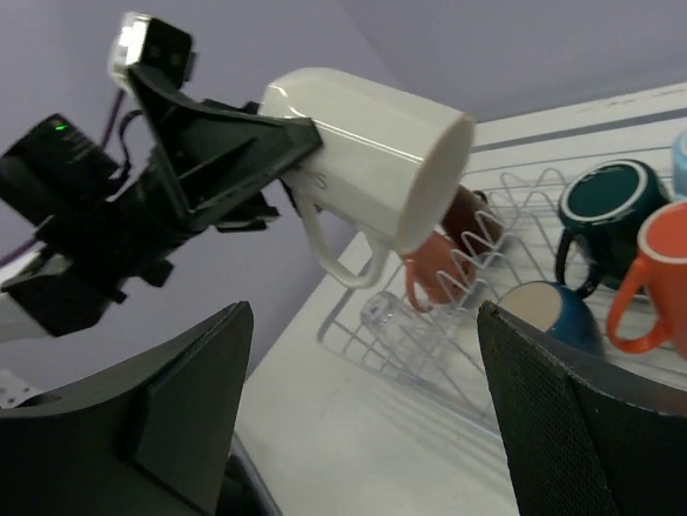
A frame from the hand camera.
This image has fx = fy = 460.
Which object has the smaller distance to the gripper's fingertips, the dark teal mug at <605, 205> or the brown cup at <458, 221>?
The dark teal mug
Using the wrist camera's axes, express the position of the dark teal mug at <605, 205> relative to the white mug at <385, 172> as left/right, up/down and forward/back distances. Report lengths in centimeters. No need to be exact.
Right 18 centimetres, then down 0 centimetres, then forward 15 centimetres
